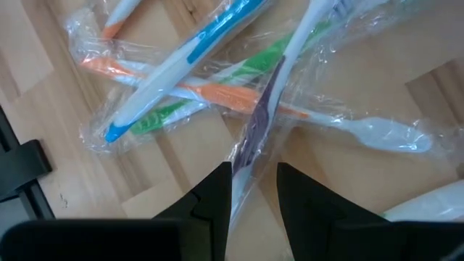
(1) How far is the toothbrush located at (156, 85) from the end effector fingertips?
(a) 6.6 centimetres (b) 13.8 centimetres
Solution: a
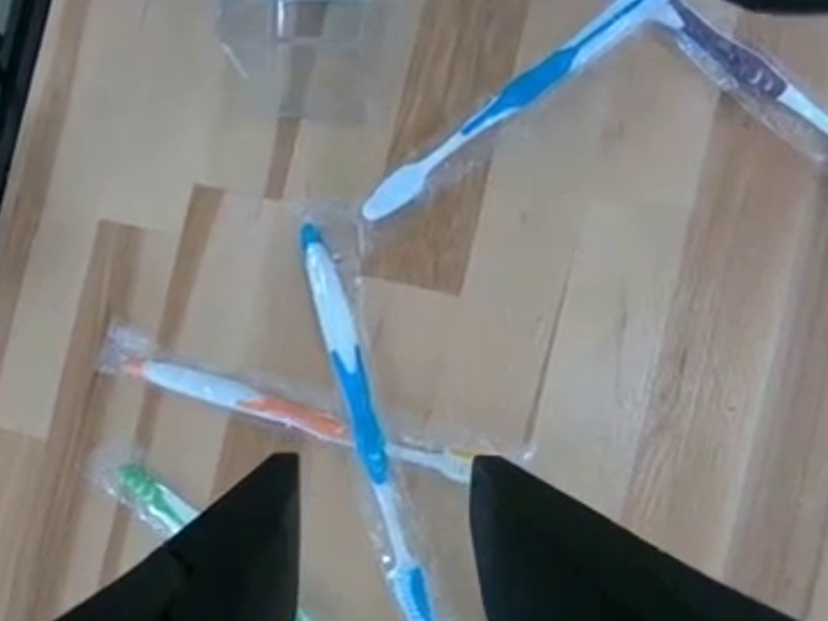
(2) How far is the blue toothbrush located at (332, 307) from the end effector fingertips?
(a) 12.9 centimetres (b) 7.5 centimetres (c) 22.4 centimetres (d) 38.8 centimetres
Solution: c
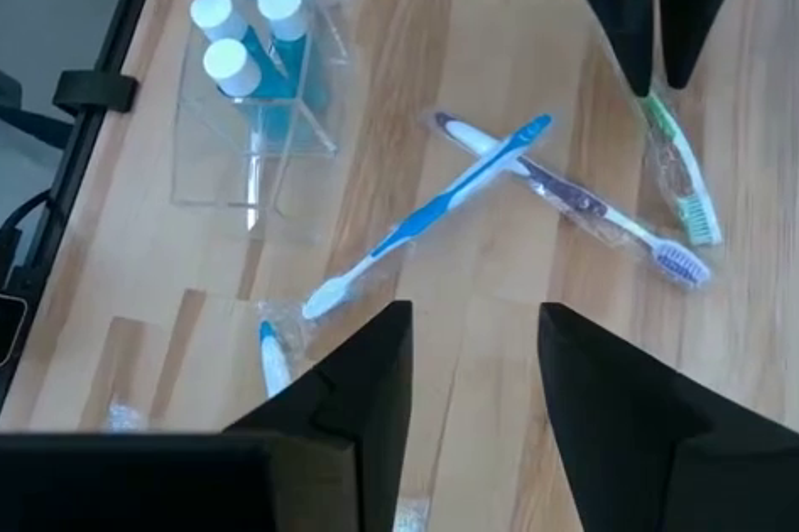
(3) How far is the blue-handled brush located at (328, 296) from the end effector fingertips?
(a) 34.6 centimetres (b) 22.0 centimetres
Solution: b
